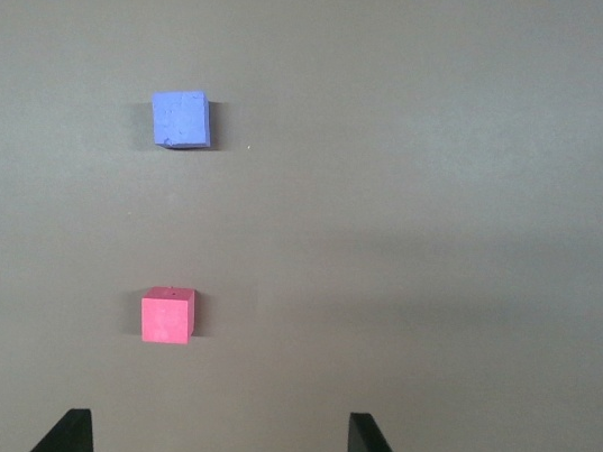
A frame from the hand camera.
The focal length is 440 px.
- Is the purple-blue cube seen at (182, 120)'s width under 3cm?
[A] Yes
[B] No
- [B] No
- Please tell me the depth of the purple-blue cube seen at (182, 120) as seen from the camera.
[A] 24.5cm
[B] 11.7cm
[C] 51.2cm
[D] 107.1cm
- [C] 51.2cm
- Say the depth of the pinkish-red cube seen at (165, 316).
[A] 463.9cm
[B] 56.0cm
[C] 229.2cm
[D] 113.3cm
- [B] 56.0cm
